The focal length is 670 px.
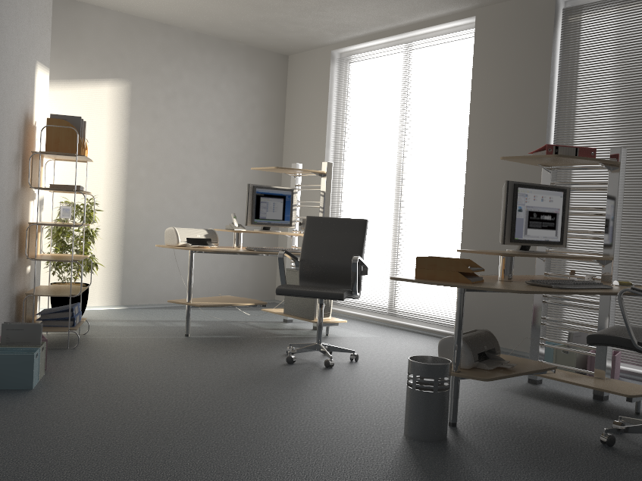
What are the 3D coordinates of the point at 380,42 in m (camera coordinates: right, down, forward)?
(0.63, -2.08, 7.08)

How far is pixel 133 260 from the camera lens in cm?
705

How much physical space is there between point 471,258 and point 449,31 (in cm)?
221

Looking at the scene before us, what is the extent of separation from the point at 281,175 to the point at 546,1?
3768 millimetres

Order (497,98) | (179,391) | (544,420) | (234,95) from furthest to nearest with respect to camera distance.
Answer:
1. (234,95)
2. (497,98)
3. (179,391)
4. (544,420)

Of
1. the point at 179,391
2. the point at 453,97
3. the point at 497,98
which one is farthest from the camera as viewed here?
the point at 453,97

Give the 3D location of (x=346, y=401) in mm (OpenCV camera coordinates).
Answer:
(146, 908, 3770)

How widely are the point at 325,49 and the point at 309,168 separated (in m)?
1.35

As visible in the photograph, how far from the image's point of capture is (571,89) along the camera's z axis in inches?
209

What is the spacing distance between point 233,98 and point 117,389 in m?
4.63

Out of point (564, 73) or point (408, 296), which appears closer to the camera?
point (564, 73)

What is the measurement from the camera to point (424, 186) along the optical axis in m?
6.50

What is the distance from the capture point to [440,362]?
330 cm

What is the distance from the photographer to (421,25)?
256 inches

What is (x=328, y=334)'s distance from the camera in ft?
19.6

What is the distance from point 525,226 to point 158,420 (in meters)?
2.33

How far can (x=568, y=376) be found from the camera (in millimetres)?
4117

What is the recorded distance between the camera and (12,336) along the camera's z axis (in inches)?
155

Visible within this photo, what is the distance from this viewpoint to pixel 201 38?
7405mm

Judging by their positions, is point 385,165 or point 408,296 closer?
point 408,296

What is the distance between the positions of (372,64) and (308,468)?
5.26 meters

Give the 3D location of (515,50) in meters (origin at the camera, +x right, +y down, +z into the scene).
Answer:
(1.64, -1.61, 5.66)

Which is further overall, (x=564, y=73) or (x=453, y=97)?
(x=453, y=97)
